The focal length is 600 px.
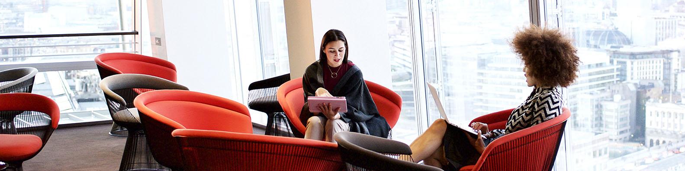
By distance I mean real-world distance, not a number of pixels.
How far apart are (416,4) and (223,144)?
8.80 ft

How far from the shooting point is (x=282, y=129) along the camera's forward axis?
17.7ft

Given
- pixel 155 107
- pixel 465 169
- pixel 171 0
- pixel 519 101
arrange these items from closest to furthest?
pixel 465 169 < pixel 155 107 < pixel 519 101 < pixel 171 0

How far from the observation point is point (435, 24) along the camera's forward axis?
458 centimetres

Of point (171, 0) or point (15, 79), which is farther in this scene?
point (171, 0)

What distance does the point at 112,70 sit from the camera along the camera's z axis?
594 centimetres

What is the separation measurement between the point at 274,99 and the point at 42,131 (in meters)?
1.81

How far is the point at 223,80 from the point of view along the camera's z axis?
758 cm

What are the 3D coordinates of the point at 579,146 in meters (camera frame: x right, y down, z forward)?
(1.44, 0.37, 3.66)

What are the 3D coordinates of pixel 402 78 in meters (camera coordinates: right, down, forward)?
(0.50, -0.06, 5.05)

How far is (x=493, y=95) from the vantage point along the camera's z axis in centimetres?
421

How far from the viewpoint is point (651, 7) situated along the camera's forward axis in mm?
3119

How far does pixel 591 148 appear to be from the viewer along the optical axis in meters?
3.59

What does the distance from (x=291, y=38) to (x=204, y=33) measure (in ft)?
8.90

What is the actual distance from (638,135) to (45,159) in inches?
200

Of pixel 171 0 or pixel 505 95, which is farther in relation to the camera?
pixel 171 0

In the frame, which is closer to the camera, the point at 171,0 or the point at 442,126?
the point at 442,126

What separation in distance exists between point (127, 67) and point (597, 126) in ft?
16.6

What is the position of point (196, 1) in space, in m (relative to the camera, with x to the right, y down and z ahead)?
(-1.80, -1.04, 7.42)

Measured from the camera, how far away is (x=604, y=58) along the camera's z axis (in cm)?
343

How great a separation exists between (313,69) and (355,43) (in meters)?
1.07

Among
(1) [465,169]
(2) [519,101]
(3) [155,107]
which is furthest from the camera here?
(2) [519,101]

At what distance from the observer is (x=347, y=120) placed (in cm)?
364
